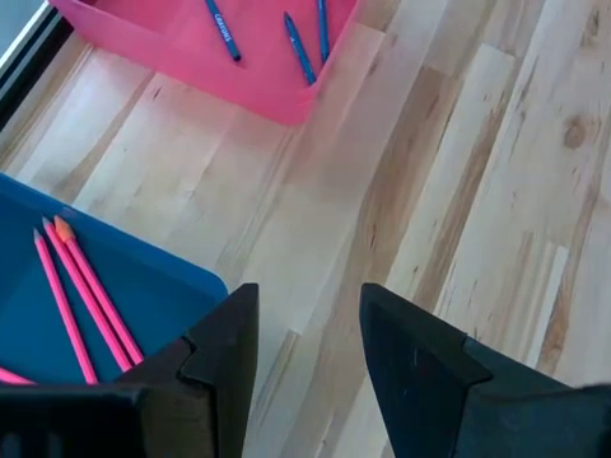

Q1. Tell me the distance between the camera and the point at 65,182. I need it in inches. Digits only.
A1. 13.6

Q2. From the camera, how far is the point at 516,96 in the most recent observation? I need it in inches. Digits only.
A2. 15.8

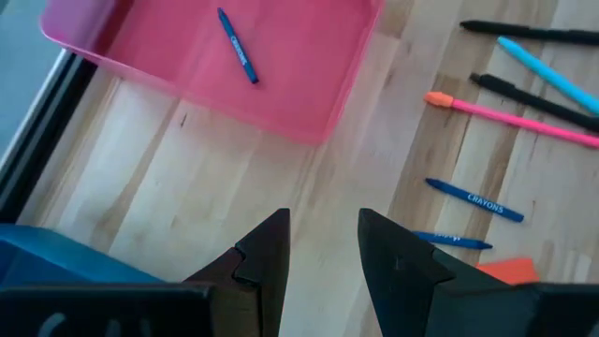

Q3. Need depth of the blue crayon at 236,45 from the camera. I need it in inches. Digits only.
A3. 11.7

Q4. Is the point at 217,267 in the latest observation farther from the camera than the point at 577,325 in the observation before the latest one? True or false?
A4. False

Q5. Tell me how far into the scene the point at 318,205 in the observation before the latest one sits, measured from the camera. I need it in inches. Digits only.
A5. 14.0

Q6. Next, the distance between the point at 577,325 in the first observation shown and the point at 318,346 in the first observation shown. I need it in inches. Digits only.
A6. 8.3

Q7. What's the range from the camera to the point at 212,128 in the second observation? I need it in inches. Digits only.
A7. 11.5

